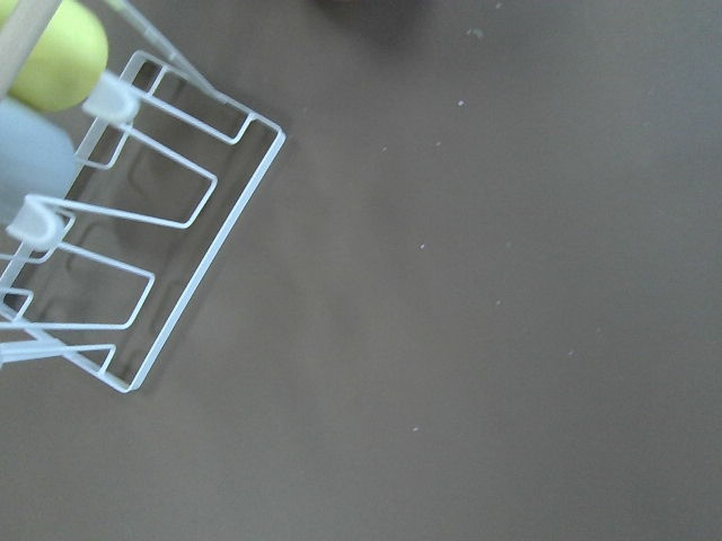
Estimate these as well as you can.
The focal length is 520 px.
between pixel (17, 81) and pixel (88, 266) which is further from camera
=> pixel (88, 266)
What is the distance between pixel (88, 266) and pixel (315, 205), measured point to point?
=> 177 millimeters
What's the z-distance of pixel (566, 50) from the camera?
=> 374 millimeters
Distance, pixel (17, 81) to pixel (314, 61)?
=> 192 millimeters
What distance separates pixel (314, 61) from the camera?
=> 388 millimeters
